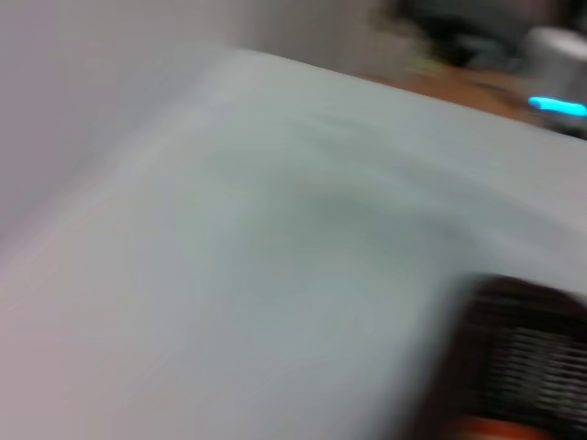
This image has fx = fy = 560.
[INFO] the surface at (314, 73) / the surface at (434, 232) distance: 38.3 centimetres.
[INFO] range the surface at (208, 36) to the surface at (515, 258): 52.0 centimetres.
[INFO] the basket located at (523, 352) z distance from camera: 50.1 centimetres.
